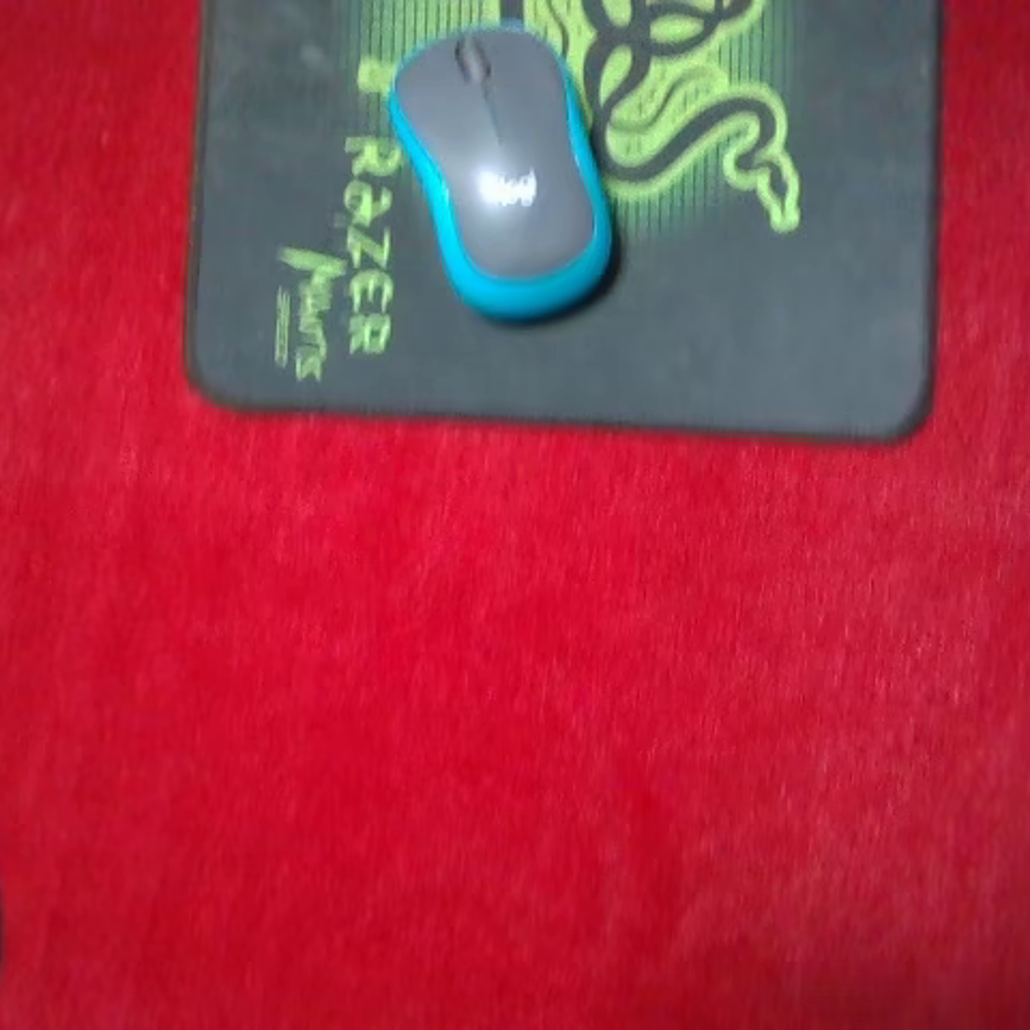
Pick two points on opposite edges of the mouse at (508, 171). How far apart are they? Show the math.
Physical size: about 5.3 cm
Edge pixels: (427, 201), (588, 143)
Apparent size = sqrt((588 - 427)^2 + (201 - 143)^2) = 171 px
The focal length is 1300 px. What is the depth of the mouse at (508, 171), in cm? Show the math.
Depth = focal length * physical size / apparent size = 1300 * 5.3 / 171 = 40.3 cm
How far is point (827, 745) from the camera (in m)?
0.421
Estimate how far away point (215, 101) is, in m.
0.435
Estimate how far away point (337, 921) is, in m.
0.417
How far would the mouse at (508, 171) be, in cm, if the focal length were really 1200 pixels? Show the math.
Depth = focal length * physical size / apparent size = 1200 * 5.3 / 171 = 37.2 cm
